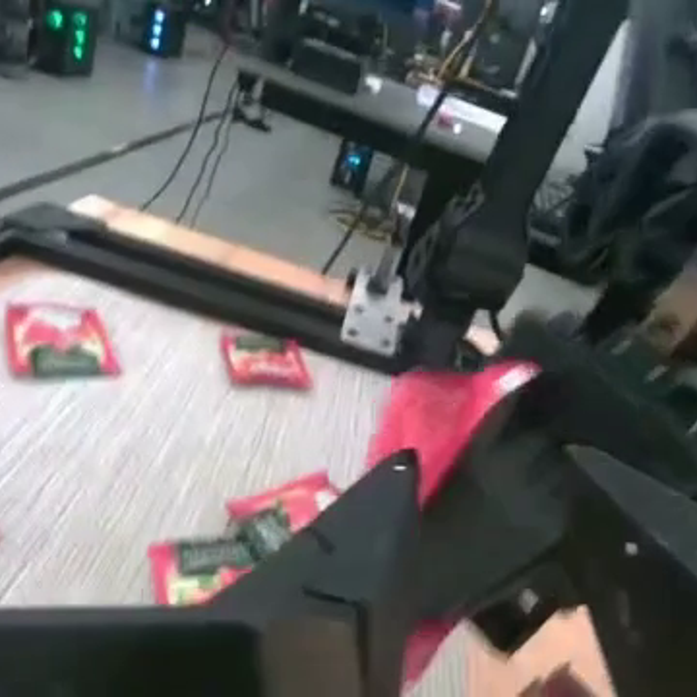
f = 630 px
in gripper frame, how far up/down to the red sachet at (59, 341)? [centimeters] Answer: Down: 8.3 centimetres
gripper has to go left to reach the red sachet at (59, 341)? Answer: Yes
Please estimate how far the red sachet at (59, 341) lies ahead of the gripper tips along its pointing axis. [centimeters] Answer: 31.2 centimetres
